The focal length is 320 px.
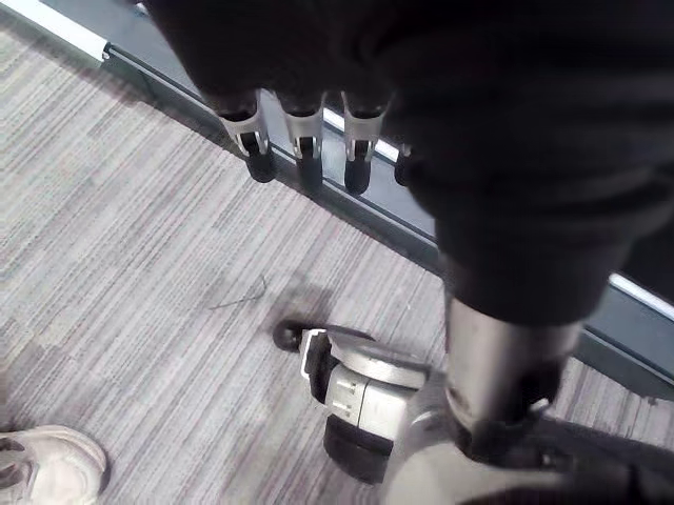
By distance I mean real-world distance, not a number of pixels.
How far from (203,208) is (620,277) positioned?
2.258ft

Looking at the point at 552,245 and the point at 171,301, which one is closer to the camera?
the point at 552,245

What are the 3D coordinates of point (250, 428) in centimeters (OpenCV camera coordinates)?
(-15.4, 26.8, 51.0)

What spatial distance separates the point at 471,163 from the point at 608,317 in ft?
1.766

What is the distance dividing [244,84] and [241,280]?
1.698 feet

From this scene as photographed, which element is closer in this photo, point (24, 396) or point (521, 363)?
point (521, 363)

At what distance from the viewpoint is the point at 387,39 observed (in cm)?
5.5

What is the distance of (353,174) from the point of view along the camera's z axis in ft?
0.577

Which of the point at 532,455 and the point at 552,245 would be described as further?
the point at 532,455

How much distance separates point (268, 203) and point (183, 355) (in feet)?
0.992

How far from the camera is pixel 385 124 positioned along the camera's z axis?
0.071 metres

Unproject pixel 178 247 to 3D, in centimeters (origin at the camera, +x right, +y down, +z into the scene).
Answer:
(-30.3, -2.4, 57.6)

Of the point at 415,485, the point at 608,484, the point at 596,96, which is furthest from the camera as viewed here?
the point at 415,485

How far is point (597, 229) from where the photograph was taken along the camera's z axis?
0.061m

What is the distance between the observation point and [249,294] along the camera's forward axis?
1.850 feet

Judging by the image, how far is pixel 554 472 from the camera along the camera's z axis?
11.2cm

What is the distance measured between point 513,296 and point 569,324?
1.6cm

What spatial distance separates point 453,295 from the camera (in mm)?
84

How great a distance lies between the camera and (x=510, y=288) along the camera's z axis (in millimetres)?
73

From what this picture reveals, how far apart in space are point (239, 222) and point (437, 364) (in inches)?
17.31

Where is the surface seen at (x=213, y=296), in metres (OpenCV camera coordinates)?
(-0.233, 0.062, 0.558)

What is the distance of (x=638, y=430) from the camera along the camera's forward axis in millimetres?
550

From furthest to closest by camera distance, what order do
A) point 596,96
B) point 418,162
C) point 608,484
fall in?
point 608,484
point 418,162
point 596,96
